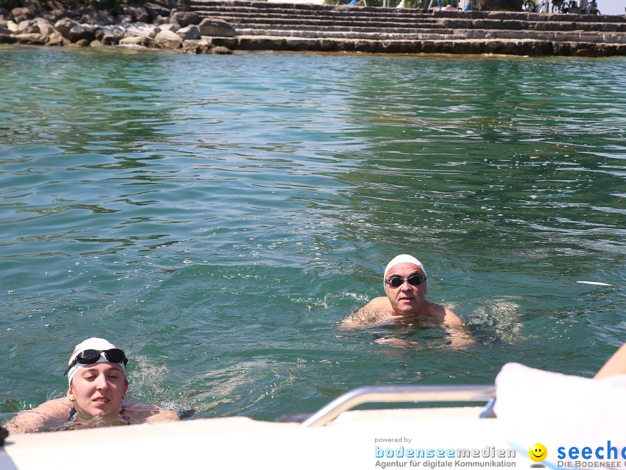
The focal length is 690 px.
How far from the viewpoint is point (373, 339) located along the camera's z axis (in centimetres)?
559

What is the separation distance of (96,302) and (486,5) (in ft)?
126

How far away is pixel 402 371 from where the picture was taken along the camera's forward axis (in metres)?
5.04

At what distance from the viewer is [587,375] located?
496cm

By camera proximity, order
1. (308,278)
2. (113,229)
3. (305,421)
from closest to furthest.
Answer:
(305,421), (308,278), (113,229)

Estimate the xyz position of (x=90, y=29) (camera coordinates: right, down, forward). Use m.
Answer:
(-9.77, -9.02, 30.53)

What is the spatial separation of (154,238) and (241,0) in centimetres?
3252

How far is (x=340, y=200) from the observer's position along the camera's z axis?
910 cm

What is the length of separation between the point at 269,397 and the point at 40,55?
24671 millimetres

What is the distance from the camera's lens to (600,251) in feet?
23.7

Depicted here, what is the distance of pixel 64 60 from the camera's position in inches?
981

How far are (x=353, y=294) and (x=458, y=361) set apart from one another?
1624mm

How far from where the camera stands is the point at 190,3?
36525 millimetres

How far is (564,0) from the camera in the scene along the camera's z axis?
41.0 m

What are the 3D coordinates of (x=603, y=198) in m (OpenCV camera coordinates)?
(3.87, -0.48, 9.10)

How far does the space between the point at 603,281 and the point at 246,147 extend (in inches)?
287

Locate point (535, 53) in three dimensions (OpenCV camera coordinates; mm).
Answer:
(10239, -8375, 31550)

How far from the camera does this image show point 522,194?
934cm

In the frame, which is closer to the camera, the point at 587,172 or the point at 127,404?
the point at 127,404

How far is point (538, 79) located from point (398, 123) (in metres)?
10.6

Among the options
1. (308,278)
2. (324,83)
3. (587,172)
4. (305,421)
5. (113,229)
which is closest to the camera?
(305,421)

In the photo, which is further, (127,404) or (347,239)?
(347,239)
